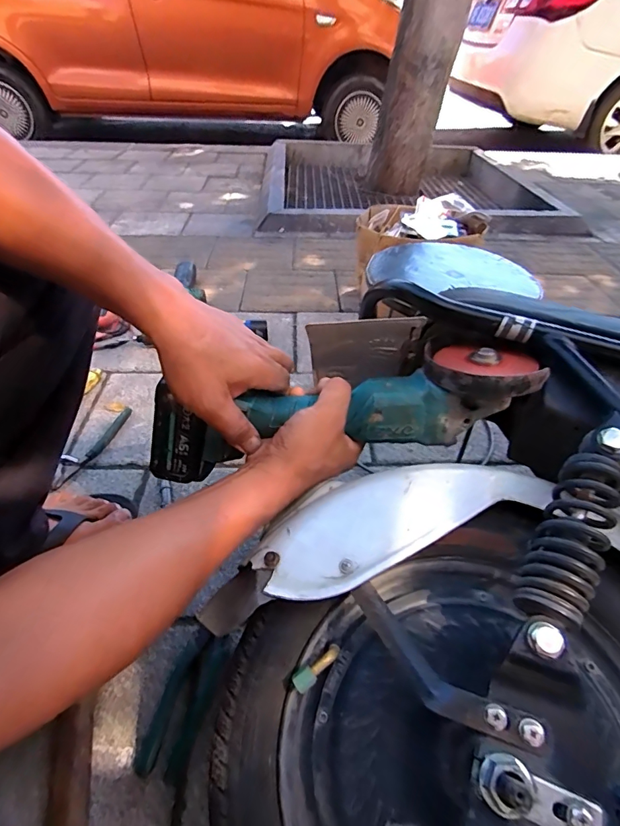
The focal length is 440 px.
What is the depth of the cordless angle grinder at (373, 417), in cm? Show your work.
Endpoints: (151, 435), (542, 386)
Real size ≈ 37.7 cm
Apparent size = sqrt((542 - 151)^2 + (435 - 386)^2) = 394 px
Depth = focal length * real size / apparent size = 440 * 37.7 / 394 = 42.1 cm
